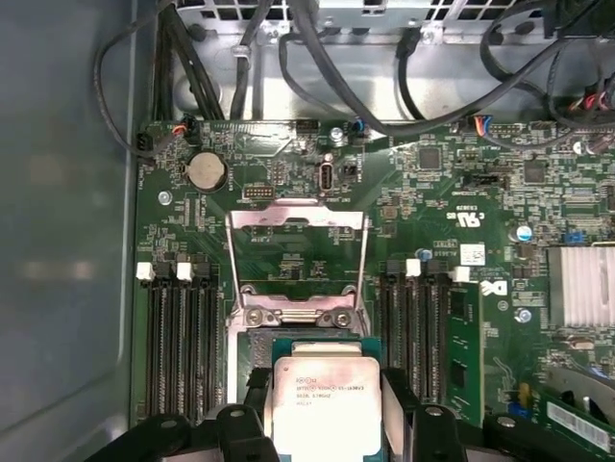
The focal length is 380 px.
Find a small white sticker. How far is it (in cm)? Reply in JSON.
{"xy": [471, 254], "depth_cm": 20.6}
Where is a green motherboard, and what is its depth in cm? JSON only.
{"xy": [432, 192], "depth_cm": 20.9}
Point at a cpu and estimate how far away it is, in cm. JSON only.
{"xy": [322, 409], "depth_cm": 15.2}
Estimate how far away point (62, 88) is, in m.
0.149
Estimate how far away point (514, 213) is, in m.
0.208
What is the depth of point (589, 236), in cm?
20.6
